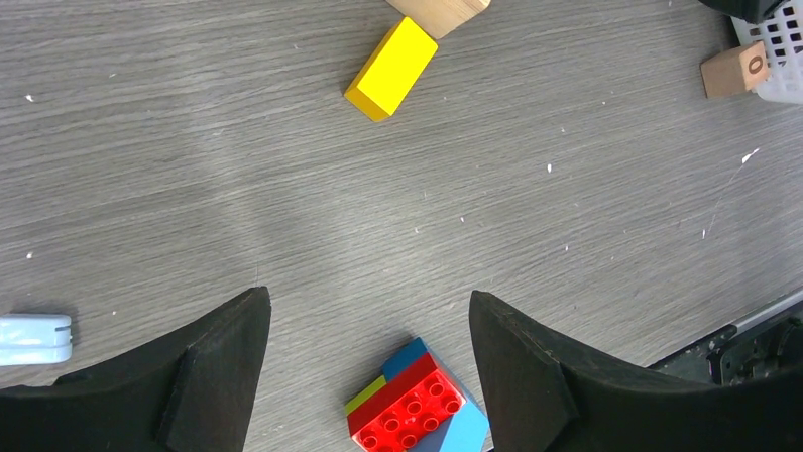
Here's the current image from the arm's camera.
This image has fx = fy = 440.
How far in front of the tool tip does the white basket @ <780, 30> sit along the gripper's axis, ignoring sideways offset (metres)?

The white basket @ <780, 30>: 0.26m.

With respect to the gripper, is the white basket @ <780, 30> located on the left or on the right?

That's right.

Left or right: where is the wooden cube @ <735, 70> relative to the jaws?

Looks like right.

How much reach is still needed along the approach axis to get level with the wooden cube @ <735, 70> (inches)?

9in.

